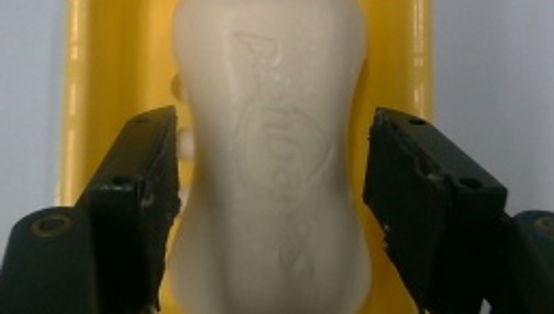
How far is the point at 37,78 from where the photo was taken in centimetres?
14.0

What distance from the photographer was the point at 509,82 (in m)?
0.165

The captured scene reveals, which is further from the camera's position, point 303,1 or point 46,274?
point 303,1

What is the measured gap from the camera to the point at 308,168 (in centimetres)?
11.0

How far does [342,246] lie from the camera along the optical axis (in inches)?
4.35

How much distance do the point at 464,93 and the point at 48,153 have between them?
0.452 feet

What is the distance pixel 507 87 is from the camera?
16.4cm

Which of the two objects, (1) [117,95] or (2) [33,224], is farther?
(1) [117,95]

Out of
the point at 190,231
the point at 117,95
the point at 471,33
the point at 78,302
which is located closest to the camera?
the point at 78,302

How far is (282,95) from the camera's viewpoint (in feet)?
0.324

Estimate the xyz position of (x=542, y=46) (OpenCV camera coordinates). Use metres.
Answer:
(0.090, -0.038, 0.166)

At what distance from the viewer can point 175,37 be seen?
9.9 cm

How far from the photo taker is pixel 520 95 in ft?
0.542

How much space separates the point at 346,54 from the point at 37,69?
97 millimetres

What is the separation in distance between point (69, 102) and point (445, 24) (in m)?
0.123

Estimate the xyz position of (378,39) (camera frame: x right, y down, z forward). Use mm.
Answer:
(28, -32, 131)

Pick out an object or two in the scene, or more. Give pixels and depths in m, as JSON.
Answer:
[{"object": "yellow soap dish", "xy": [95, 29], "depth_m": 0.115}]

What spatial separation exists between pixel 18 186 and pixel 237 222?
0.081 metres
